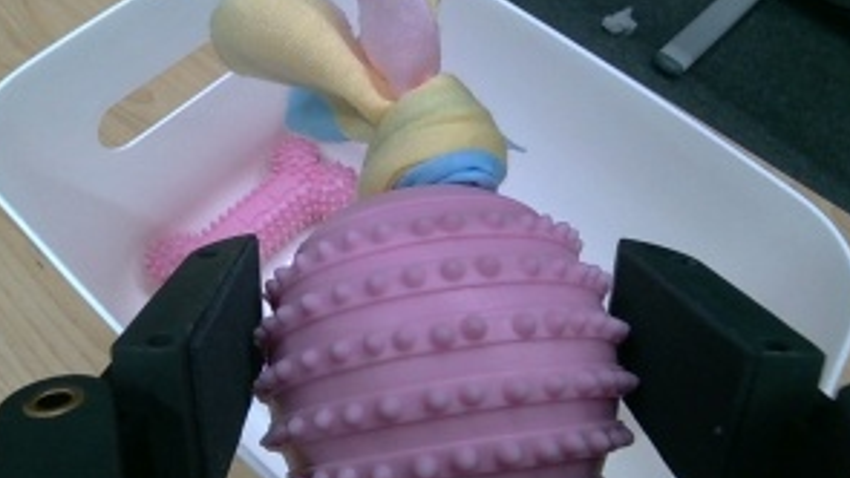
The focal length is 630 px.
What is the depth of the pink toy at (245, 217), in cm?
32.9
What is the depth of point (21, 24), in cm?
40.9
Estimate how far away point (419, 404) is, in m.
0.069
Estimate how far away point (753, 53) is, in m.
1.393
